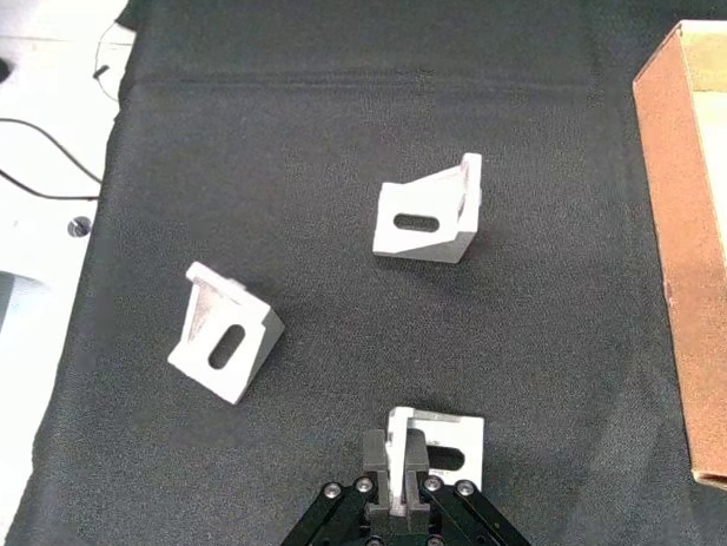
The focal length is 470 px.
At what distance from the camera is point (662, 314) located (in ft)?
0.703

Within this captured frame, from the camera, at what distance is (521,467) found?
0.642ft

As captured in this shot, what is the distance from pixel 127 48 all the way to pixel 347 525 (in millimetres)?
1331

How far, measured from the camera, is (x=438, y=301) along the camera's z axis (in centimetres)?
21.6

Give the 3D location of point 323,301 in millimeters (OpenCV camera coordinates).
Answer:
(-19, 13, 216)

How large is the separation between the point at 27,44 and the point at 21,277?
96.8cm

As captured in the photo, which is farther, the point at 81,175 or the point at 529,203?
the point at 81,175

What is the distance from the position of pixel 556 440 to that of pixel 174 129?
239 millimetres

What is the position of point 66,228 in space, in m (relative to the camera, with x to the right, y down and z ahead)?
(-0.480, -0.072, 0.739)

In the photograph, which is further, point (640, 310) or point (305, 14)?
point (305, 14)

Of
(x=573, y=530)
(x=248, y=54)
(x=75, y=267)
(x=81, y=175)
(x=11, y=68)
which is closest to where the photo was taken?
(x=573, y=530)

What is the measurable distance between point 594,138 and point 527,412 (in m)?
0.145

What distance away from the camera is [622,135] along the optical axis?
24.2 centimetres

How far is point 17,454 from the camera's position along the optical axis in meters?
0.476

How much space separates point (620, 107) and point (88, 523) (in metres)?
0.320

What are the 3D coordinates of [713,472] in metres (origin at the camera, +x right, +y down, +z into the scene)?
(0.138, 0.079, 0.182)

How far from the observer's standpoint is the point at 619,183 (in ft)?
0.767

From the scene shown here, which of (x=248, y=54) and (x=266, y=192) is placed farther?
(x=248, y=54)

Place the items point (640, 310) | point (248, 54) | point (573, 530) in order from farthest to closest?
point (248, 54) → point (640, 310) → point (573, 530)

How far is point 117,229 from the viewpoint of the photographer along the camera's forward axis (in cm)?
22.8

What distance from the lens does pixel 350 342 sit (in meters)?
0.211

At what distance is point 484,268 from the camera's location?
0.221 meters

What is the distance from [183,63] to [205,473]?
21.2 cm
